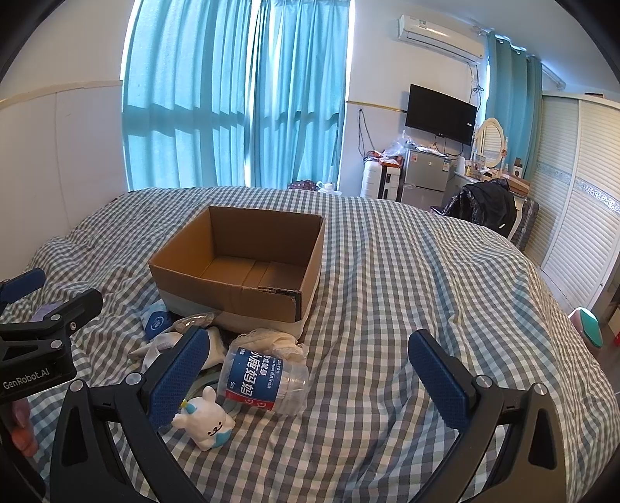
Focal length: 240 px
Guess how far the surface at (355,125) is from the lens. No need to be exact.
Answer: Maybe 77in.
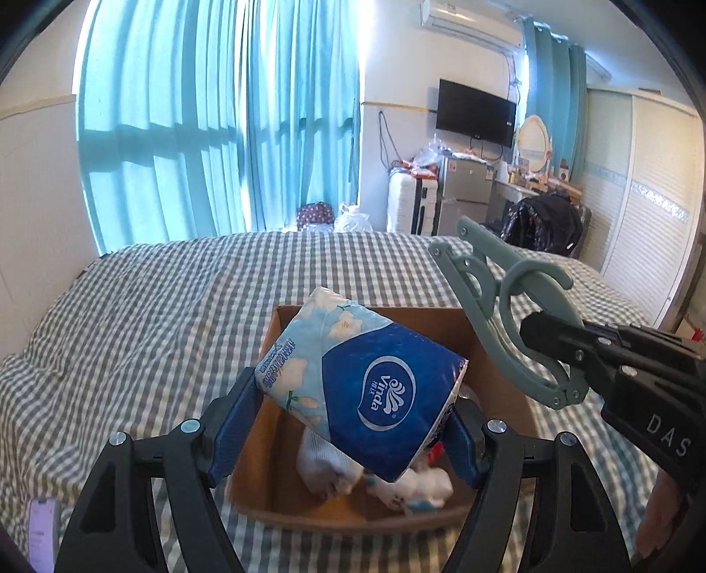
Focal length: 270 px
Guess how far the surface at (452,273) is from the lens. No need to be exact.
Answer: Maybe 6in.
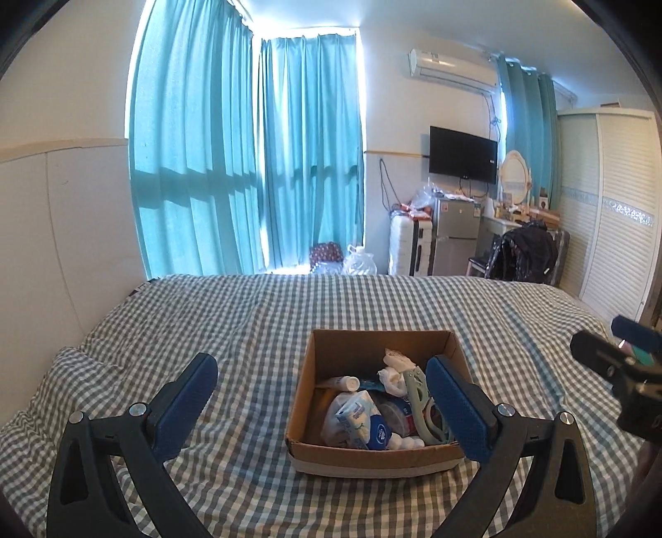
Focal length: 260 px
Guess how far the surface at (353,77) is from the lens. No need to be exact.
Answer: Maybe 69in.
